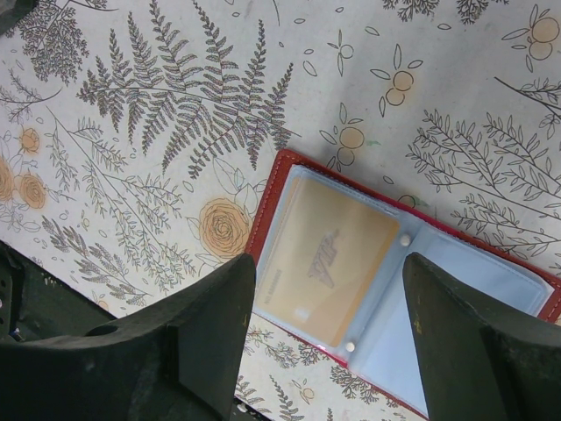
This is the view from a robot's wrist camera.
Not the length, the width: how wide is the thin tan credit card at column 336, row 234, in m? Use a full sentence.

From the image, the width of the thin tan credit card at column 336, row 234 is estimated at 0.056 m.

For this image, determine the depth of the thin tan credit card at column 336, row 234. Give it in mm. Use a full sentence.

The camera sees the thin tan credit card at column 336, row 234 at a depth of 197 mm.

